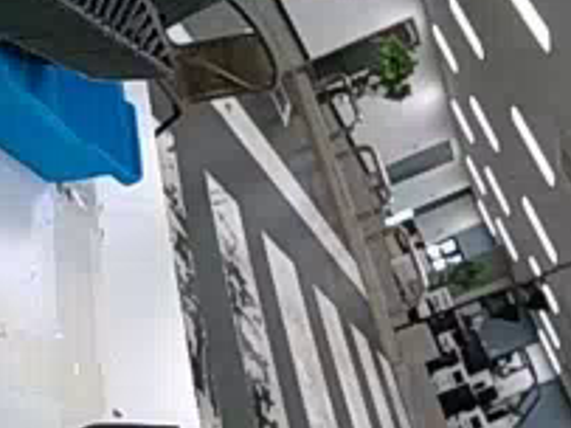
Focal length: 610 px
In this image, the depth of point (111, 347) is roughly 0.6 metres.
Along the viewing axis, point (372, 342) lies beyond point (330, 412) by 2.6 metres.
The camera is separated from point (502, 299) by 6.9 metres.
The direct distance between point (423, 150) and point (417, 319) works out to 2.4 metres.
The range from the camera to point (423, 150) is 8.4 metres.
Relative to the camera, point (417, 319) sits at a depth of 7.7 metres.
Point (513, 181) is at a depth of 7.4 metres.
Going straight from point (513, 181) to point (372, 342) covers 2.8 metres.
